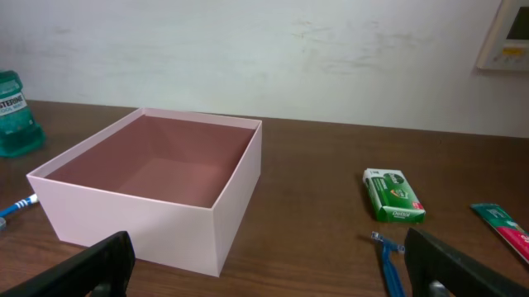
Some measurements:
What is the current distance between the fingertips and the green packet at column 397, row 205 in centimeters? -> 29.7 cm.
